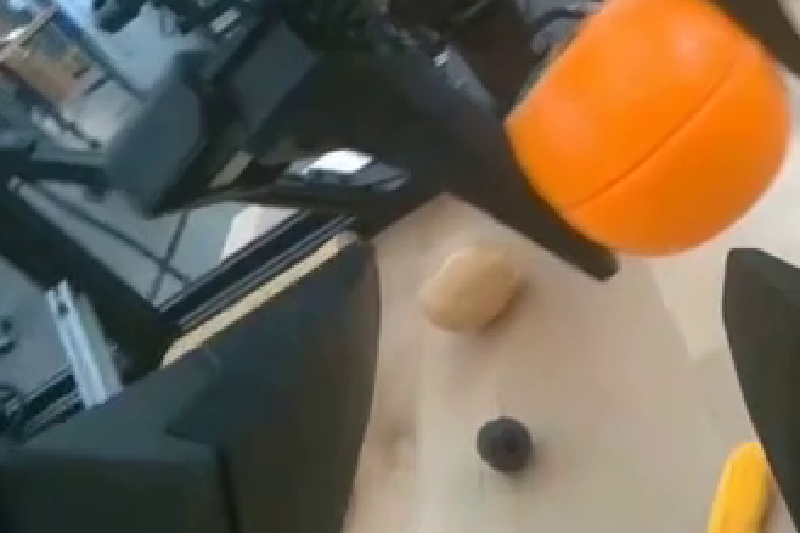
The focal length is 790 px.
1. how much sideways and how much vertical for the gripper to target the orange ball at x=648, y=127
Give it in metres. Use a full sentence.
The sideways and vertical offset from the gripper's axis to the orange ball at x=648, y=127 is 0.019 m right and 0.008 m up.
2. Forward distance along the approach axis, fingertips to the orange ball at x=648, y=127 in metres? Use a full sentence.
In the pointing direction, the distance still to close between the jaws and the orange ball at x=648, y=127 is 0.044 m.
